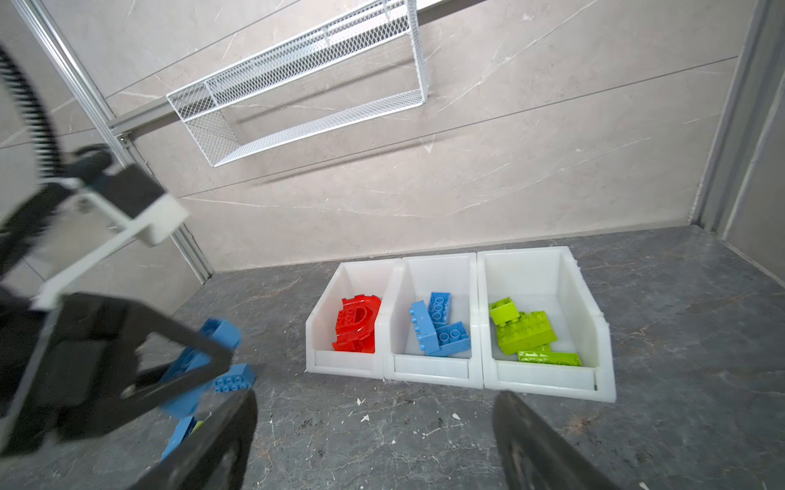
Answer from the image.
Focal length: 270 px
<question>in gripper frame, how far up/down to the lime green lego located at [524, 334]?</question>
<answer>154 mm down.</answer>
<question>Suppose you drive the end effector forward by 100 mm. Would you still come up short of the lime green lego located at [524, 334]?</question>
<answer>Yes.</answer>
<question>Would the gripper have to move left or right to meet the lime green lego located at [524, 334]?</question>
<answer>Right.</answer>
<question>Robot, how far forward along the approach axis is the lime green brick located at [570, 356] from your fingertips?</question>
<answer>170 mm.</answer>
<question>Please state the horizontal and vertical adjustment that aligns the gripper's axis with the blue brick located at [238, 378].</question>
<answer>208 mm to the left, then 276 mm down.</answer>
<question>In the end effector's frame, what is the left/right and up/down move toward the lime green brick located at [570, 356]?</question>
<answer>234 mm to the right, then 169 mm down.</answer>
